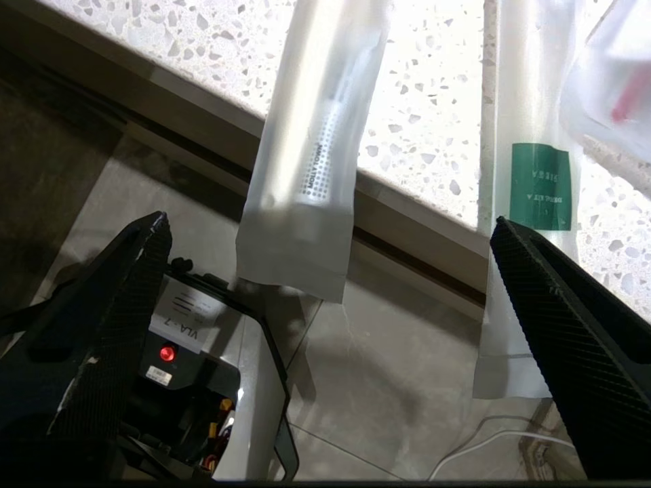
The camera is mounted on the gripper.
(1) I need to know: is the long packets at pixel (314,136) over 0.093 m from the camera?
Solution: Yes.
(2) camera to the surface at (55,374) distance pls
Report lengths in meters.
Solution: 0.065 m.
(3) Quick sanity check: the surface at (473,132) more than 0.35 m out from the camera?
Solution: No.
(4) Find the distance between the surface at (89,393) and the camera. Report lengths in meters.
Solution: 0.069 m.
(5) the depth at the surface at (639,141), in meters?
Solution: 0.157 m.
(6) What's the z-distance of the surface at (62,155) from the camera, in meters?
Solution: 0.788 m.
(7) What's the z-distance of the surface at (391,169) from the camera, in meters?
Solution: 0.160 m.
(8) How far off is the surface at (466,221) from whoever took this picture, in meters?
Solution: 0.163 m.
